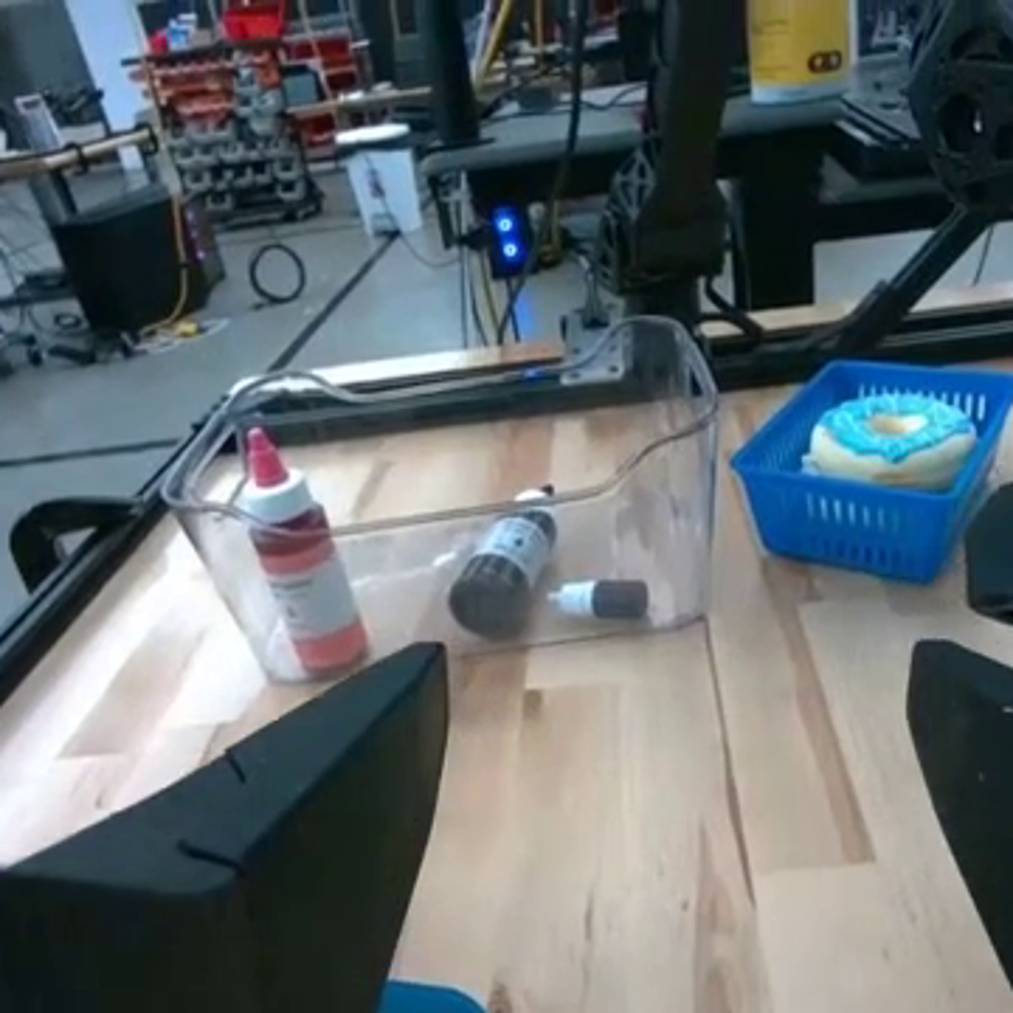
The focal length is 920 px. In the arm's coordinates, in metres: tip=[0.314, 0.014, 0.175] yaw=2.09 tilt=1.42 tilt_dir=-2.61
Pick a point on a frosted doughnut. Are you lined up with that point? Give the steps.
Frosted doughnut: at (890, 440)
Where the gripper would land if it went straight down: below the picture
Offset right in the picture ~ 0.115 m
Offset up in the picture ~ 0.322 m
Picture right, in the arm's axes = (cos(yaw), sin(yaw)) = (cos(2.09), sin(2.09)) = (-0.496, 0.868)
Picture up, in the arm's axes = (-sin(yaw), cos(yaw)) = (-0.868, -0.496)
Move = offset right * picture right + offset up * picture up = 0.115 * (-0.496, 0.868) + 0.322 * (-0.868, -0.496) = (-0.337, -0.060) m
Target = tip + move = (0.314, 0.014) + (-0.337, -0.060) = (-0.023, -0.046) m
Length of the move = sqrt((-0.337)**2 + (-0.060)**2) = 0.342 m
Lined up (within 0.02 m)? 0.342 >= 0.02, so no
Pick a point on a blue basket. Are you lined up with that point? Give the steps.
Blue basket: at (834, 521)
Where the gripper would land if it went straight down: below the picture
Offset right in the picture ~ 0.083 m
Offset up in the picture ~ 0.306 m
Picture right, in the arm's axes = (cos(yaw), sin(yaw)) = (cos(2.09), sin(2.09)) = (-0.496, 0.868)
Picture up, in the arm's axes = (-sin(yaw), cos(yaw)) = (-0.868, -0.496)
Move = offset right * picture right + offset up * picture up = 0.083 * (-0.496, 0.868) + 0.306 * (-0.868, -0.496) = (-0.307, -0.080) m
Target = tip + move = (0.314, 0.014) + (-0.307, -0.080) = (0.007, -0.066) m
Length of the move = sqrt((-0.307)**2 + (-0.080)**2) = 0.317 m
Lined up (within 0.02 m)? 0.317 >= 0.02, so no
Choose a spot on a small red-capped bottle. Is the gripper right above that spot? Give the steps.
Small red-capped bottle: at (296, 550)
Where the gripper would land if it went straight down: below the picture
Offset right in the picture ~ -0.163 m
Offset up in the picture ~ 0.263 m
Picture right, in the arm's axes = (cos(yaw), sin(yaw)) = (cos(2.09), sin(2.09)) = (-0.496, 0.868)
Picture up, in the arm's axes = (-sin(yaw), cos(yaw)) = (-0.868, -0.496)
Move = offset right * picture right + offset up * picture up = -0.163 * (-0.496, 0.868) + 0.263 * (-0.868, -0.496) = (-0.147, -0.272) m
Target = tip + move = (0.314, 0.014) + (-0.147, -0.272) = (0.167, -0.258) m
Length of the move = sqrt((-0.147)**2 + (-0.272)**2) = 0.309 m
Lined up (within 0.02 m)? 0.309 >= 0.02, so no
